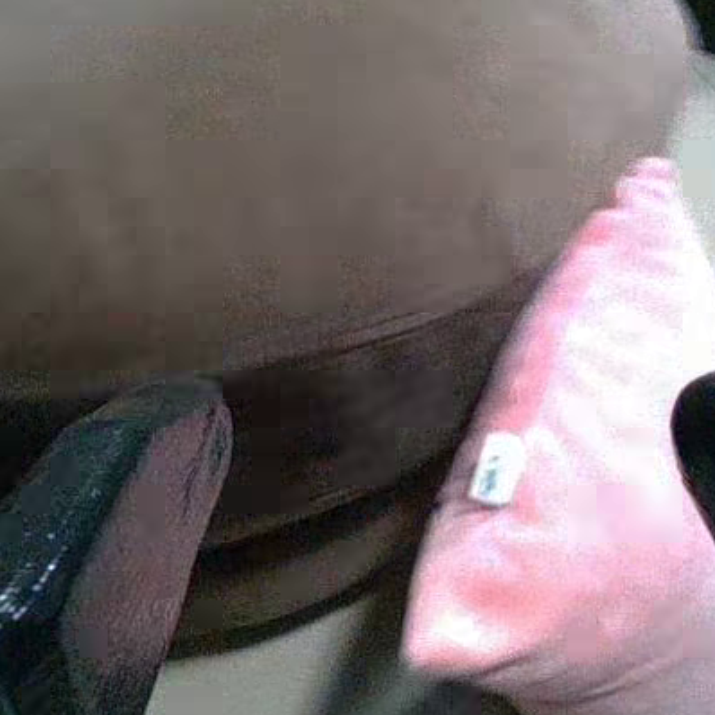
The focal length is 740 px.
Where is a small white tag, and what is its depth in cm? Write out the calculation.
Location: (498, 467)
Edge pixels: (484, 505), (511, 435)
Span in the image = √((511 − 484)² + (505 − 435)²) = 75 px
True span ≈ 3.5 cm
Distance from the camera = focal length × true span ÷ span in the image = 740 × 3.5 ÷ 75 = 34.5 cm
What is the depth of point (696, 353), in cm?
38.7
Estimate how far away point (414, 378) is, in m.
0.38
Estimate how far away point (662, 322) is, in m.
0.39
